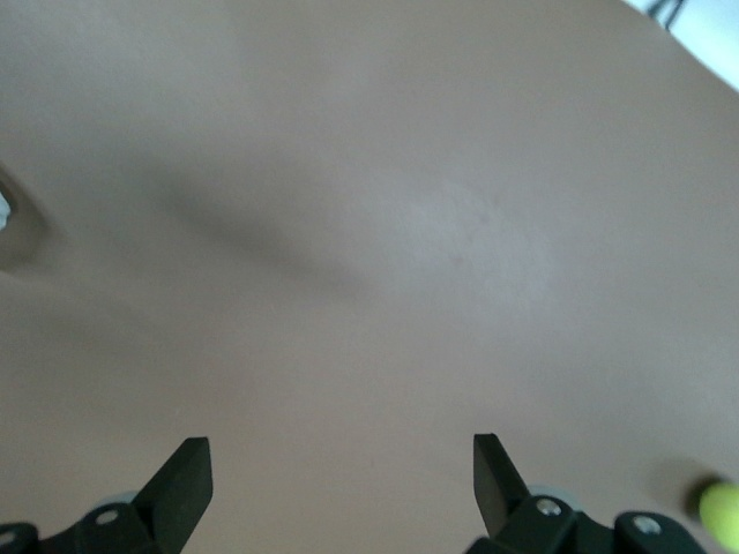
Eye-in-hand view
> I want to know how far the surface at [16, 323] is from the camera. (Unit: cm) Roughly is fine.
42
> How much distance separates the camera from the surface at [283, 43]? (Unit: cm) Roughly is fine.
39
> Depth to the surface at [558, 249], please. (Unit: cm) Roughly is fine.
45
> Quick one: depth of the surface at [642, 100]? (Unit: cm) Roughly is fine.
42
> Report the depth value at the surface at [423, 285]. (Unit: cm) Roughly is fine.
44
